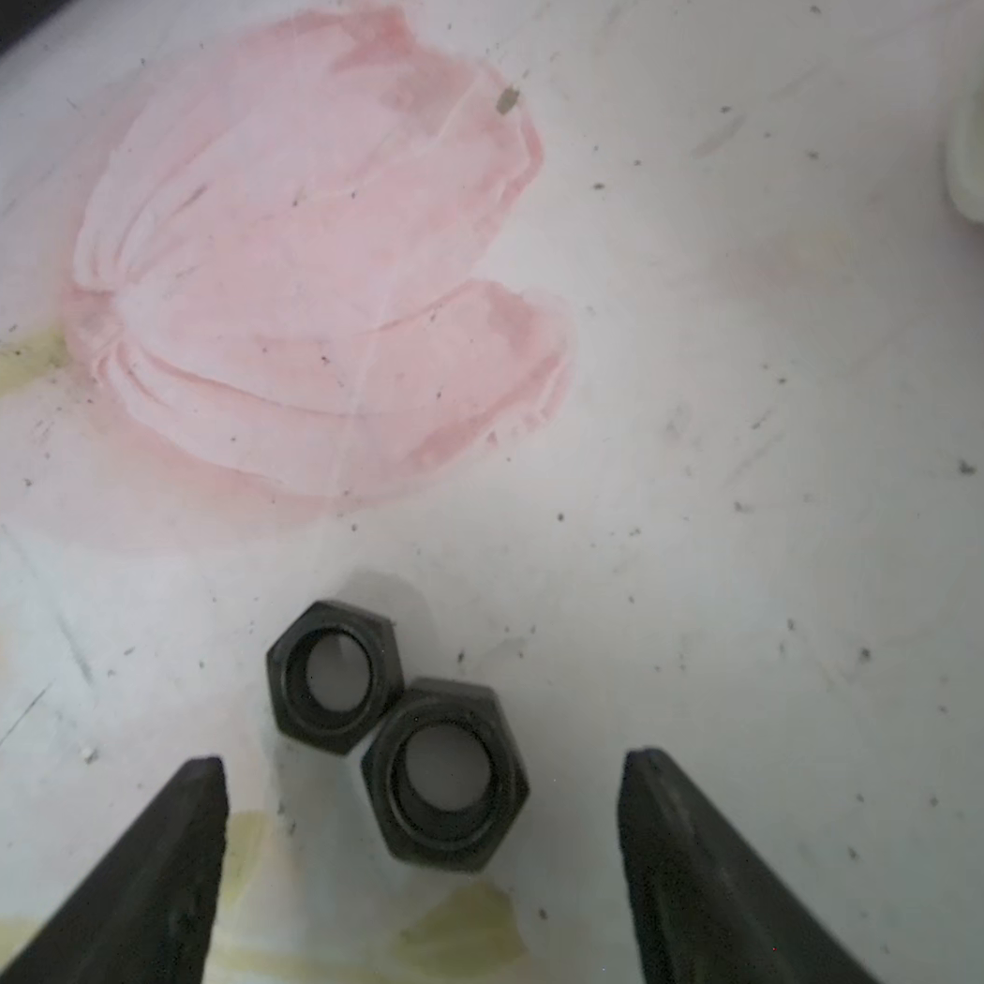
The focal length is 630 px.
(1) From the camera, how far is the black hex nut near (448, 841)?
Solution: ~0.097 m.
(2) In this image, is the black hex nut near (448, 841) narrower than 0.013 m?
Solution: No.
